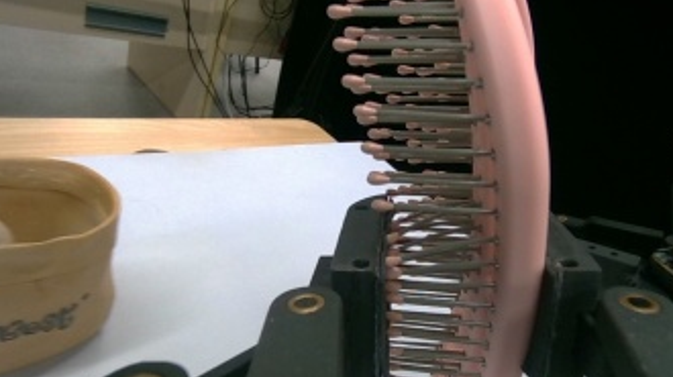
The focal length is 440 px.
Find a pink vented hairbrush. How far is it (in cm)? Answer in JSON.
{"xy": [449, 113], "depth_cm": 8.4}
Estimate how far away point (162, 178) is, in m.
0.366
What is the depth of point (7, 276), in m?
0.172
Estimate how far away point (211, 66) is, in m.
1.507
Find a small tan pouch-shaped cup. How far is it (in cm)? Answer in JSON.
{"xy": [39, 282], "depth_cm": 18.2}
